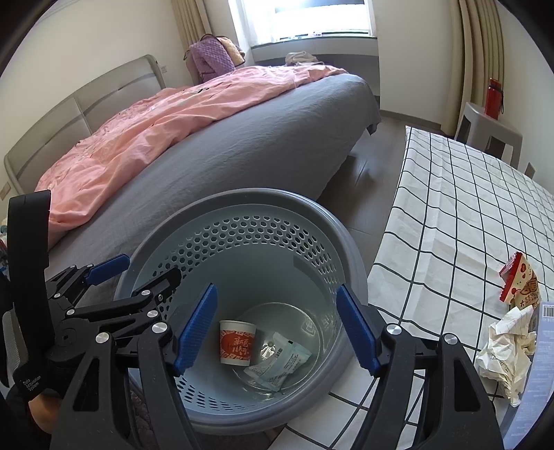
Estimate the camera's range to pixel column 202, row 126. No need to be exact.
41 cm
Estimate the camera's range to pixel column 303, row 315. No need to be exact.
38 cm
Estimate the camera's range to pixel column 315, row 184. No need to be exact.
58 cm
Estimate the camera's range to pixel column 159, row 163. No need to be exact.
34 cm
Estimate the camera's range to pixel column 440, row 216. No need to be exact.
20 cm
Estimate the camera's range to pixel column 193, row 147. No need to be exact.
36 cm
